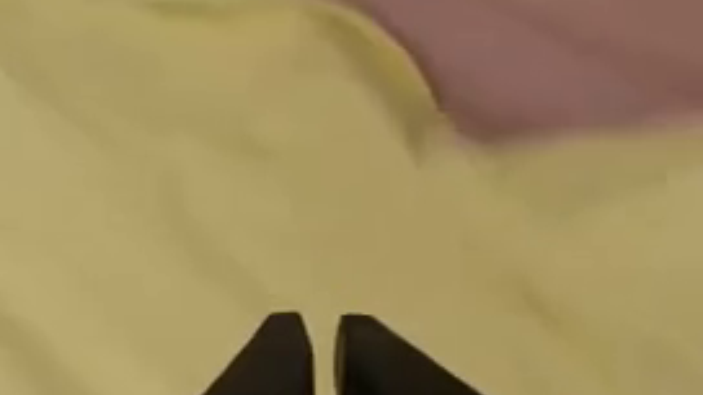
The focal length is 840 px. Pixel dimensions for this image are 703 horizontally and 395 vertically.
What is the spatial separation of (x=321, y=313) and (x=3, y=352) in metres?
0.096

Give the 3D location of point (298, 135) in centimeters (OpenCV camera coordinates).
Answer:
(-1.4, -1.6, 21.9)

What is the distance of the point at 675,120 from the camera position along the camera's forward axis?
19.9 centimetres

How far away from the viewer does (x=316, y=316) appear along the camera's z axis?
0.211 meters

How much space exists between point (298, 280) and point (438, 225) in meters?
0.037

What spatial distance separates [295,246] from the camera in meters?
0.215

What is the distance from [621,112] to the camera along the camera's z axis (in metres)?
0.202

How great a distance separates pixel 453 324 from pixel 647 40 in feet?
0.257

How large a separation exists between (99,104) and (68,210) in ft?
0.104

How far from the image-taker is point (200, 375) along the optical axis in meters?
0.216

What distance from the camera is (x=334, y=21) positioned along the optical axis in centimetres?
22.2

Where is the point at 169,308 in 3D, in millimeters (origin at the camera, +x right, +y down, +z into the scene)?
(-49, 30, 221)

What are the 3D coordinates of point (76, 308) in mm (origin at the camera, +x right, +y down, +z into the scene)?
(-77, 31, 227)

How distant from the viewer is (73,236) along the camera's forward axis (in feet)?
0.758

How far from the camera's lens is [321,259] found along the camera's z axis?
21.3 centimetres

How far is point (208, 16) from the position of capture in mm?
231

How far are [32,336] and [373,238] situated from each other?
0.334 feet
